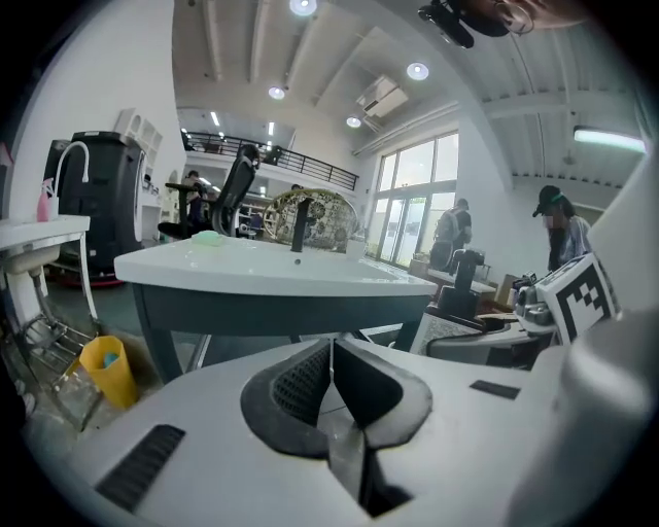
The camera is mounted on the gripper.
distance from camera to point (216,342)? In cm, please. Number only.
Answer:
44.4
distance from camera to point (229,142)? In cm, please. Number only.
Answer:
411.9
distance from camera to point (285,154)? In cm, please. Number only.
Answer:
495.7
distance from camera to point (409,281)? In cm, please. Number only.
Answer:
37.8
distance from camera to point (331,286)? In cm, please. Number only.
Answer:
25.2
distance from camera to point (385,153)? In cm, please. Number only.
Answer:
497.8
